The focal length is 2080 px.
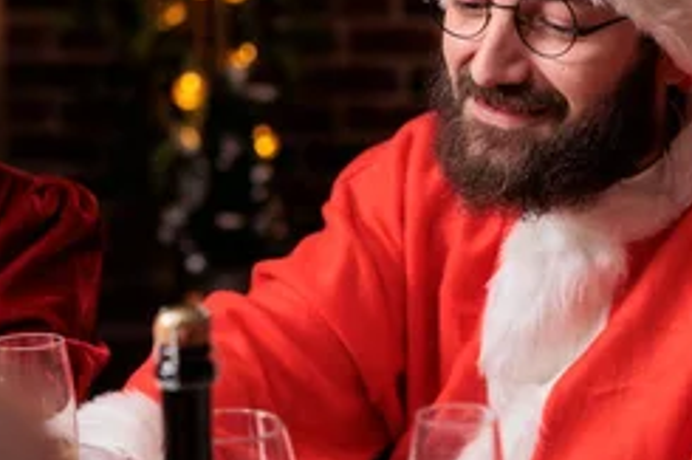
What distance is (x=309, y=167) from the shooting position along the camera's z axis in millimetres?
4785

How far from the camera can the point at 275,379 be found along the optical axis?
6.97ft

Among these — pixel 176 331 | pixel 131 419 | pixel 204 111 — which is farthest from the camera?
pixel 204 111

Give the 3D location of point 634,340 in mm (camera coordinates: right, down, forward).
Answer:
(276, 105, 2000)

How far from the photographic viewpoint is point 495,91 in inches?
81.8

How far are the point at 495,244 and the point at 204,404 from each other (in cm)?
93

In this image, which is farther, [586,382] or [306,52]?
[306,52]

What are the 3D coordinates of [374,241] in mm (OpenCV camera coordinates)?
(30, 12, 2200)

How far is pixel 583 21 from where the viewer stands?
208 cm

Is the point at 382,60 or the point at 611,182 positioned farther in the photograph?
the point at 382,60

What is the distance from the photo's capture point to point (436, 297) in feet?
7.22

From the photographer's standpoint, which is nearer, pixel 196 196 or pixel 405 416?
pixel 405 416

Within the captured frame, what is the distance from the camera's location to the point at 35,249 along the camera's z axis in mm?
2248

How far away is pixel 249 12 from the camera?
4.38 meters

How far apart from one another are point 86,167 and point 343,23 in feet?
2.20

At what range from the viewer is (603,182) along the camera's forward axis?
206 centimetres

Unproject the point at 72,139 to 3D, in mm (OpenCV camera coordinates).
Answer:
(-631, -208, 4790)

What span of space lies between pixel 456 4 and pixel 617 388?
1.38 ft

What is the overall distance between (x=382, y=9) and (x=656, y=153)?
2675mm

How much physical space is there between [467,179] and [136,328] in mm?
2625

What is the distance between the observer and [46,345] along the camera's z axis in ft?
5.05

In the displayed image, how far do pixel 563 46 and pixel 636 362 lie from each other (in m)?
0.32

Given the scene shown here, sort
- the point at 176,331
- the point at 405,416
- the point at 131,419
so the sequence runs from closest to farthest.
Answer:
the point at 176,331, the point at 131,419, the point at 405,416
